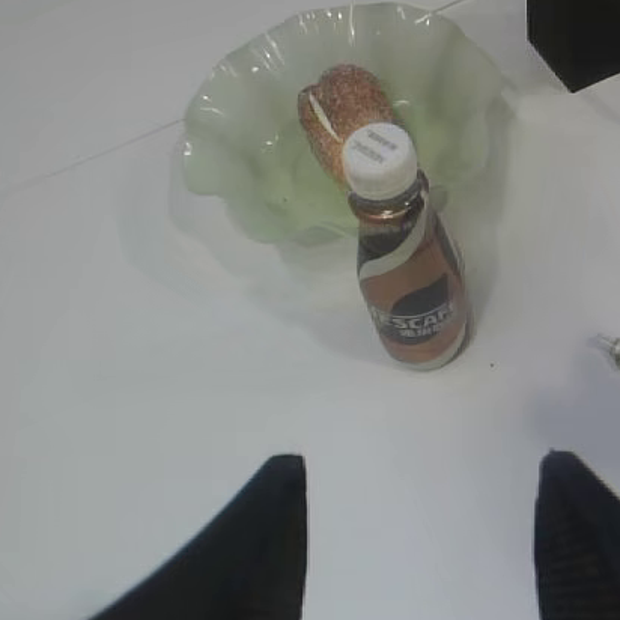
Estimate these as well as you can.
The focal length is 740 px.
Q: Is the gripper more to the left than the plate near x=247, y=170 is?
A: No.
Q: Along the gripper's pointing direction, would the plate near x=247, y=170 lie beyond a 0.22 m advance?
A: Yes.
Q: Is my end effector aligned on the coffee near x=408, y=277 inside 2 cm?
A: No.
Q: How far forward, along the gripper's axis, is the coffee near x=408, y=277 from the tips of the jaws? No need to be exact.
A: 0.24 m forward.
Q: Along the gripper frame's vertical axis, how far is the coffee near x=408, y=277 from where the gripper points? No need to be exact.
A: 0.04 m down.
